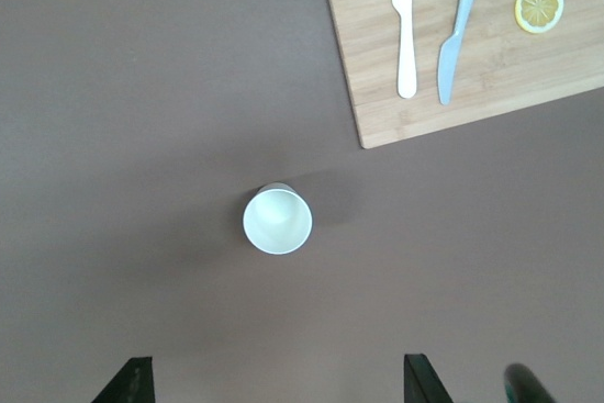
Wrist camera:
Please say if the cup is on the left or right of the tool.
left

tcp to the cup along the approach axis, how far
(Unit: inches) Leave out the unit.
15.1

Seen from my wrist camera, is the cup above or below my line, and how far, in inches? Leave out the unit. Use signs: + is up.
0.1

